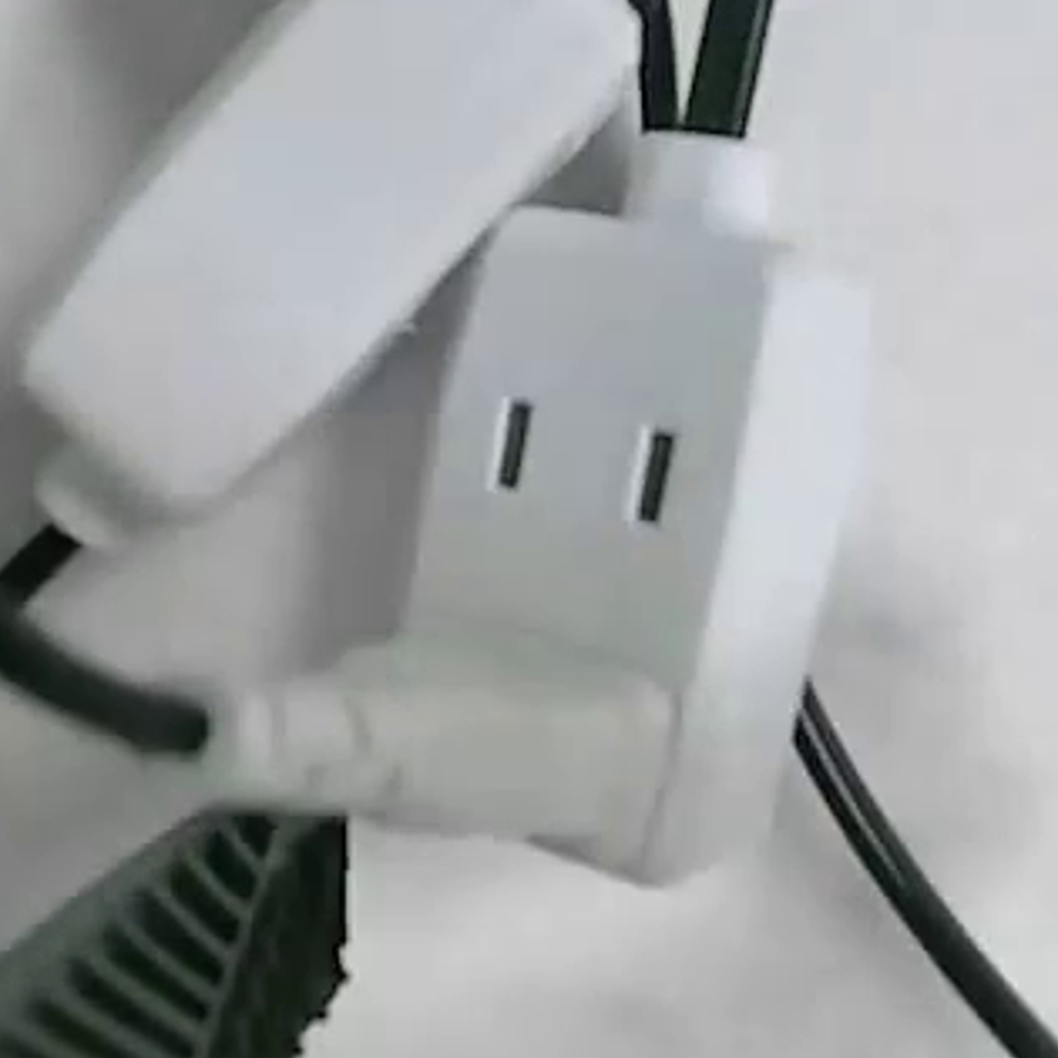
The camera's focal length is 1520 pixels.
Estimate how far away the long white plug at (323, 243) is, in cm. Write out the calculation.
Real size ≈ 2.2 cm
Opposite edges: (183, 115), (406, 320)
Size in pixels = √((406 − 183)² + (320 − 115)²) = 303 px
Depth = focal length × real size / size in pixels = 1520 × 2.2 / 303 = 11.0 cm
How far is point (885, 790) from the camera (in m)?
0.15
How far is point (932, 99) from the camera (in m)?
0.14
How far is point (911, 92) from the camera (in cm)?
13.8
